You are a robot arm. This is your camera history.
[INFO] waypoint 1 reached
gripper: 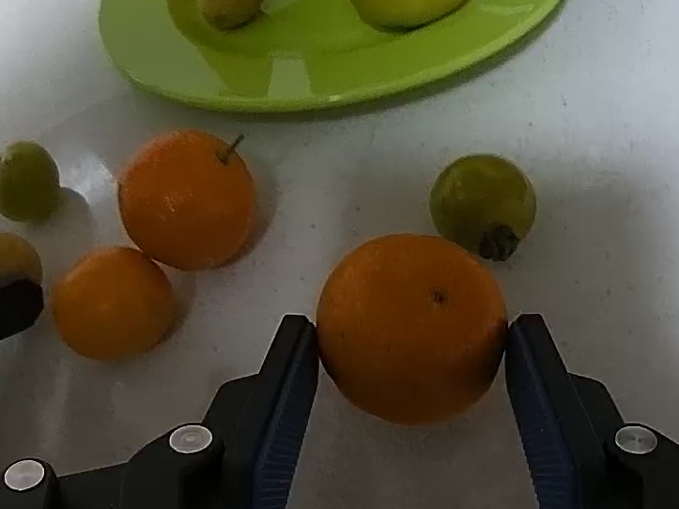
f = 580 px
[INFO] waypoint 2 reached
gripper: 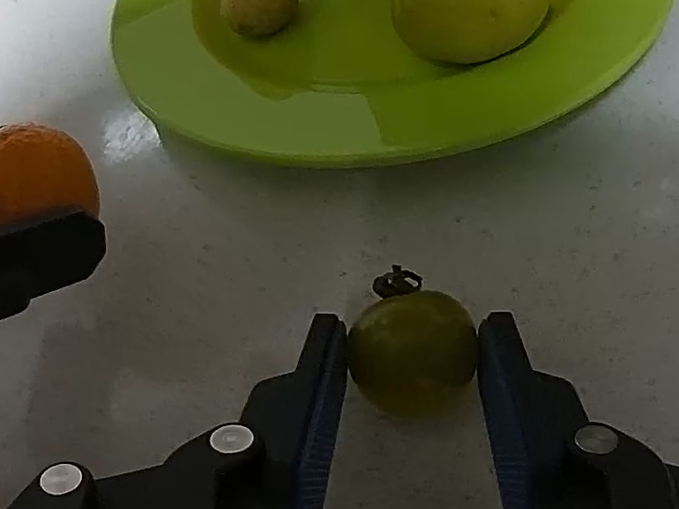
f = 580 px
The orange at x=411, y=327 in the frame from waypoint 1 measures 40mm across.
